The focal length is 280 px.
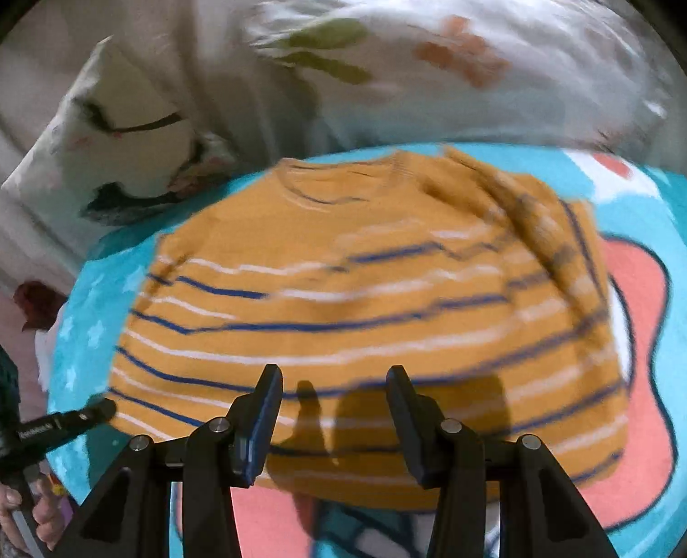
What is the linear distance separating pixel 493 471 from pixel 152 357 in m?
0.25

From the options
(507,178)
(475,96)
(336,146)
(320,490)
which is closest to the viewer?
(320,490)

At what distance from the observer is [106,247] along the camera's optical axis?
0.41 meters

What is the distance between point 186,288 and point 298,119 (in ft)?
0.84

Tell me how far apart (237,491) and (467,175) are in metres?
0.30

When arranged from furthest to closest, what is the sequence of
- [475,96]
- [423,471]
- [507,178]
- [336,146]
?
1. [336,146]
2. [475,96]
3. [507,178]
4. [423,471]

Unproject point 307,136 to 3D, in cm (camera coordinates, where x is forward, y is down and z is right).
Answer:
(35.3, -20.0, -4.9)

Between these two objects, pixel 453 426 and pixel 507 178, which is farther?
pixel 507 178

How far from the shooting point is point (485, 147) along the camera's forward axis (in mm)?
258

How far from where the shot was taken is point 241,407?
82mm

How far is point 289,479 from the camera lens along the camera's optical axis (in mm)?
126

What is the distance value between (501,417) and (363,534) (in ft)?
0.39

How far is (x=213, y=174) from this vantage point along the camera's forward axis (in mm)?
347

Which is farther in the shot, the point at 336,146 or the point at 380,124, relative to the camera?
the point at 336,146

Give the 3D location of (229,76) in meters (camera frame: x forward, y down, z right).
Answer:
(0.250, -0.245, -0.131)

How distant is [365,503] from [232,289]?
18.3 centimetres

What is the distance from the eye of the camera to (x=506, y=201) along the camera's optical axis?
0.565 feet

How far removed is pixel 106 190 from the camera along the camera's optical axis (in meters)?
0.26

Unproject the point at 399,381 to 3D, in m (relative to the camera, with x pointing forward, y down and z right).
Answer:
(0.098, 0.038, 0.021)

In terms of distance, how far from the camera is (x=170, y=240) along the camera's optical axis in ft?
0.89

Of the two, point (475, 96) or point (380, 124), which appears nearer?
point (475, 96)

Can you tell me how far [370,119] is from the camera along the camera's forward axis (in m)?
0.27

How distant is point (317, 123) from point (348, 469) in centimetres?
37.5
